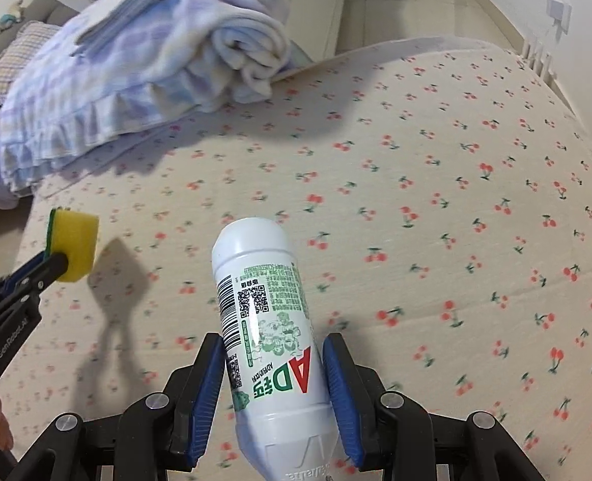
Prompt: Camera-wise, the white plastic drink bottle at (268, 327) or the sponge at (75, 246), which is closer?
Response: white plastic drink bottle

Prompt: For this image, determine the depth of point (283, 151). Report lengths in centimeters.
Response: 29.1

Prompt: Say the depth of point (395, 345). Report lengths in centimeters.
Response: 18.6

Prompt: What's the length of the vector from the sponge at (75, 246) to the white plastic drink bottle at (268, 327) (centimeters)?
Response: 20.5

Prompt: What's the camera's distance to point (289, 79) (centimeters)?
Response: 34.7

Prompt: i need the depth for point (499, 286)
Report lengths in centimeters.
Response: 18.3

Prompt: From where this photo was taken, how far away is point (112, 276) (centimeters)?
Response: 27.6

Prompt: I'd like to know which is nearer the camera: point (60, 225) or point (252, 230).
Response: point (252, 230)

